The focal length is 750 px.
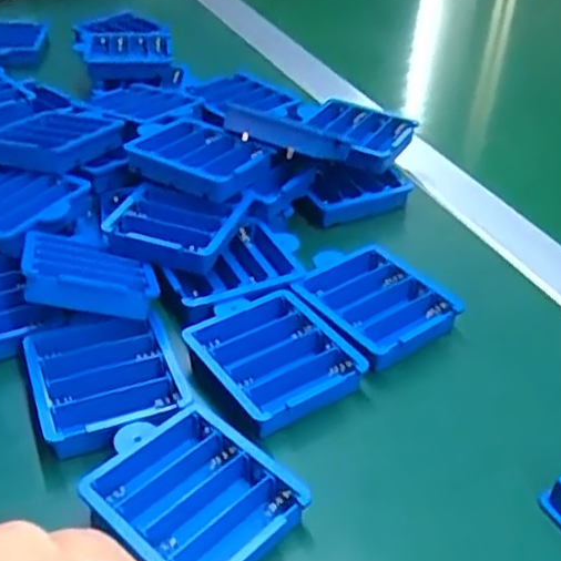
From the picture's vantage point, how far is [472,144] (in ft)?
3.934

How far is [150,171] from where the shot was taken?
0.422 meters

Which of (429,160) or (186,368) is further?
(429,160)

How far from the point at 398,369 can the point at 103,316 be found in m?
0.146

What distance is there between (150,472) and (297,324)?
0.107 m

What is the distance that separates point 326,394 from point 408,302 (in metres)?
0.076

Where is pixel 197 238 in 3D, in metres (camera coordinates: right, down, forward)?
(-0.043, -0.022, 0.393)

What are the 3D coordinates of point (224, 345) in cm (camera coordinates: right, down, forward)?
(-2.7, 3.1, 35.9)

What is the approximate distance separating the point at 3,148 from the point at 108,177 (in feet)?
0.210

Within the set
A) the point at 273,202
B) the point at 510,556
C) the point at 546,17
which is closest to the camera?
the point at 510,556

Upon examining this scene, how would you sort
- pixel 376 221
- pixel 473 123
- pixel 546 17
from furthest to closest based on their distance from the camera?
1. pixel 473 123
2. pixel 546 17
3. pixel 376 221

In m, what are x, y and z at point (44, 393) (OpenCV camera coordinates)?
(-0.103, 0.049, 0.329)

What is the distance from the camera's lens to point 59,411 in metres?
0.322

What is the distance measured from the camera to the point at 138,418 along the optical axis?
318 millimetres

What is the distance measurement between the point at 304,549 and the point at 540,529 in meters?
0.094

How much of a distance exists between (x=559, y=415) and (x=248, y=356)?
0.479 ft

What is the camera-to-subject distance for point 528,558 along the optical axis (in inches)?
11.62

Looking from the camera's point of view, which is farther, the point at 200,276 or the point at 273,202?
the point at 273,202

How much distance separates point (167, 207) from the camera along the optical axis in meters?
0.412

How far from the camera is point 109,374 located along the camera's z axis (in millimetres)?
338

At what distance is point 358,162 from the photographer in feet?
1.563

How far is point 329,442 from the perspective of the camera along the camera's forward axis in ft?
1.099

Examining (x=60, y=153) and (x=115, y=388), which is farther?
(x=60, y=153)
